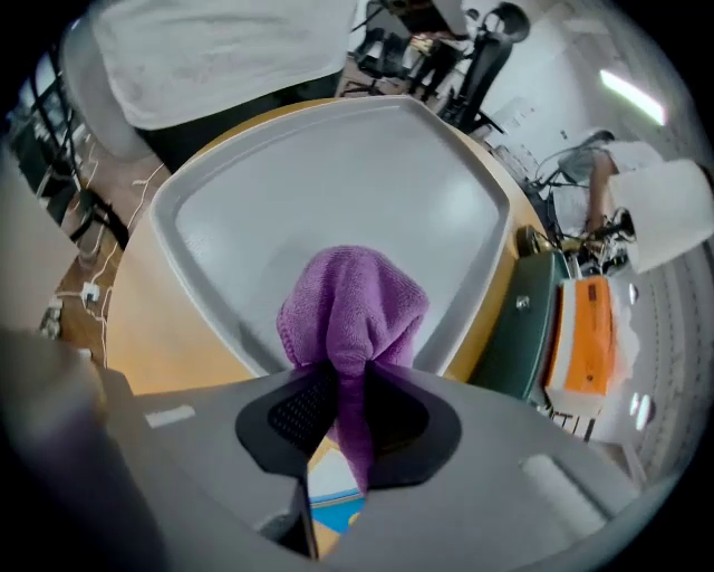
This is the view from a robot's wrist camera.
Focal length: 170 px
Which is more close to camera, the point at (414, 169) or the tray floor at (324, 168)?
The tray floor at (324, 168).

